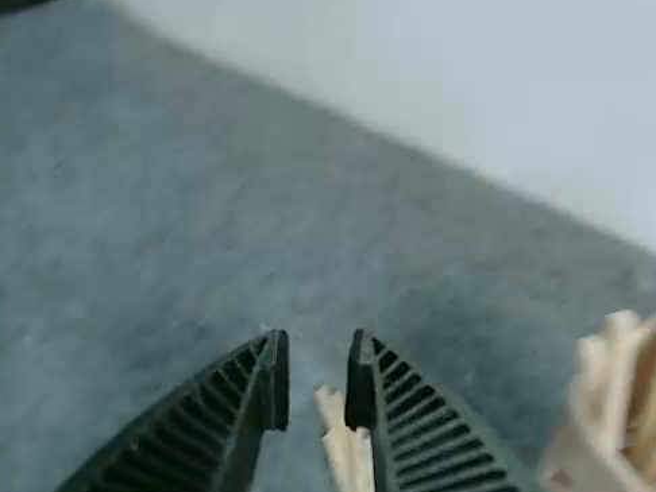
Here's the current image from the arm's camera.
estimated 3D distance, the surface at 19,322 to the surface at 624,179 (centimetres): 41.5
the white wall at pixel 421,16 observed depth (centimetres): 46.4
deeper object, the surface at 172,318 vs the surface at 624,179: surface at 624,179
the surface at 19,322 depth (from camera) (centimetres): 36.1
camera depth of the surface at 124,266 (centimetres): 40.0
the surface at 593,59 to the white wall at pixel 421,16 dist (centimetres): 13.1
